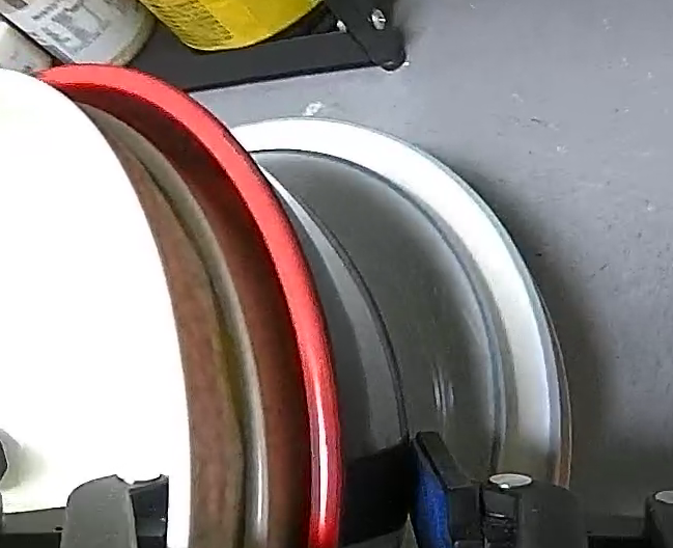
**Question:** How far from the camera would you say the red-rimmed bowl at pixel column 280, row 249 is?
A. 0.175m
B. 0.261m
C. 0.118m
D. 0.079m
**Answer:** C.

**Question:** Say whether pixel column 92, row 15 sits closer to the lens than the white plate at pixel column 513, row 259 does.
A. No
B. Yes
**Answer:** A.

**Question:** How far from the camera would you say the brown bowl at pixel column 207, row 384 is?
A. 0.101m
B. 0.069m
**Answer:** A.

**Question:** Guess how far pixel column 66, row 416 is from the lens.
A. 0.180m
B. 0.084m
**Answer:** A.

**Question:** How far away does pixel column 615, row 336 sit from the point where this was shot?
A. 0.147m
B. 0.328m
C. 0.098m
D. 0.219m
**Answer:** D.

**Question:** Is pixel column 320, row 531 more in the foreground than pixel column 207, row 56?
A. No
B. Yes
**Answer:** B.

